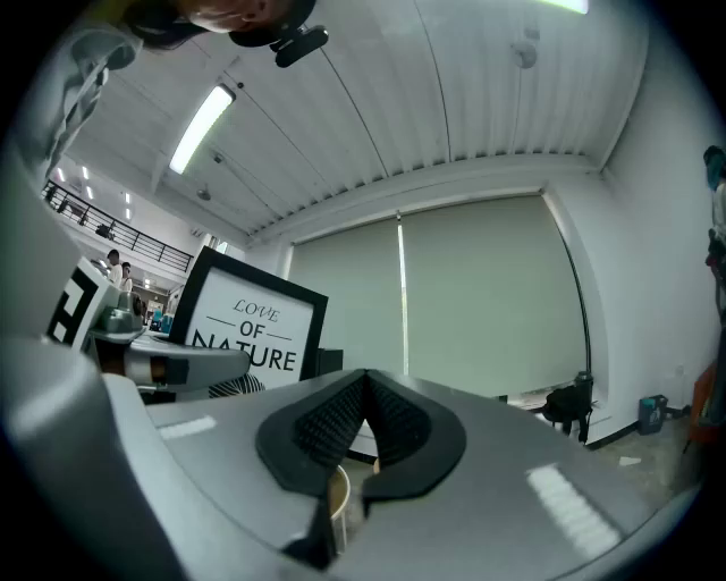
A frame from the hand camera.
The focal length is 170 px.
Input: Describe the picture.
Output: A fisheye view past a gripper's black fingertips shows a black-framed sign, large window blinds and a white ceiling with bright lights, with people around the edges.
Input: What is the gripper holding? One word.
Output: Nothing
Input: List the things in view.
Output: Gripper, framed sign, window blinds, ceiling lights, railing, people
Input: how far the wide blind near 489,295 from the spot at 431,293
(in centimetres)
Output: Straight-line distance, the wide blind near 489,295 to the spot at 431,293: 53 cm.
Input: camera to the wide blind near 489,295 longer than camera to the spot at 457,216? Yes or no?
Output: No.
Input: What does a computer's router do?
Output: Directs data between networks
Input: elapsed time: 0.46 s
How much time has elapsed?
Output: 0.46 s
